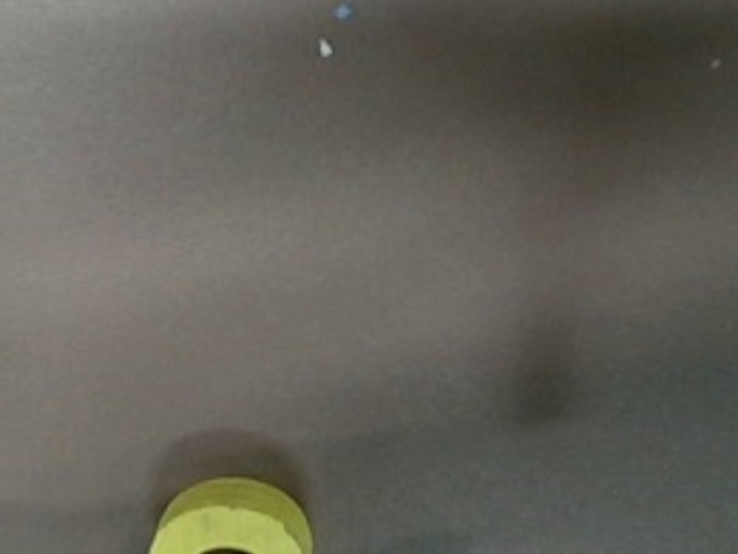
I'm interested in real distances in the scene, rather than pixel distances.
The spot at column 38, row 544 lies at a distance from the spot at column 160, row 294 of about 0.048 metres.
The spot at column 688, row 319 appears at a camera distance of 0.161 metres.
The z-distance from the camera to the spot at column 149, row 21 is 0.147 metres.
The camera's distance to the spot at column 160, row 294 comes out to 0.161 metres.
